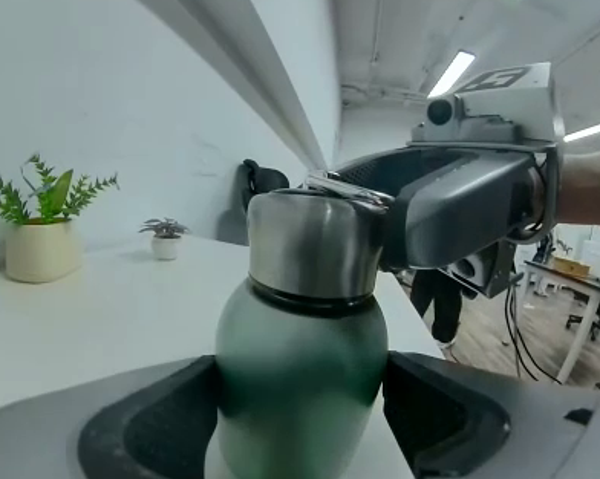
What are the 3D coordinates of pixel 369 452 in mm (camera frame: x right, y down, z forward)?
(43, 128, 106)

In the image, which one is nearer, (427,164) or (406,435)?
(406,435)

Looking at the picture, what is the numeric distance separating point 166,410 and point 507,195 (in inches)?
5.12

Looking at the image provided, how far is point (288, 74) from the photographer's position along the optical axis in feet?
3.070

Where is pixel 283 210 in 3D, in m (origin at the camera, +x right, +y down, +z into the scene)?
(-0.004, -0.008, 0.063)

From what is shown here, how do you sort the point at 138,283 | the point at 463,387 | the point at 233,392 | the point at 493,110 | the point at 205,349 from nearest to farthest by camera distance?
the point at 463,387
the point at 233,392
the point at 493,110
the point at 205,349
the point at 138,283

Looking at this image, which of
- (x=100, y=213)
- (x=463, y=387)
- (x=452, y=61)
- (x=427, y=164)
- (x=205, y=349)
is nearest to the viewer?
(x=463, y=387)

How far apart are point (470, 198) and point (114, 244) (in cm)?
61.4

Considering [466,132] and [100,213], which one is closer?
[466,132]

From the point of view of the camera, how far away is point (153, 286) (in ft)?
0.960

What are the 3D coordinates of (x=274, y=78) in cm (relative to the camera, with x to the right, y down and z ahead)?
(-11.6, -75.9, 96.5)

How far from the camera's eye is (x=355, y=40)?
2395 millimetres

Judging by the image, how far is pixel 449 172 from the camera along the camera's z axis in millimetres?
74

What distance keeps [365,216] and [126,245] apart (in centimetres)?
57.0

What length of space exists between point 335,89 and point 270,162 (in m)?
2.142

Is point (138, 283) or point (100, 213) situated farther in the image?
point (100, 213)

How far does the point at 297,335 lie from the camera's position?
0.205 feet

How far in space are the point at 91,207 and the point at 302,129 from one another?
160.0 centimetres

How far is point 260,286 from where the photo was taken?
70mm

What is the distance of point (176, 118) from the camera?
0.570m

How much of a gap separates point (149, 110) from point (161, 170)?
0.527 feet

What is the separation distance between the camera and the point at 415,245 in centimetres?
6.4

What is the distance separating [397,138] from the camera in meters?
4.070
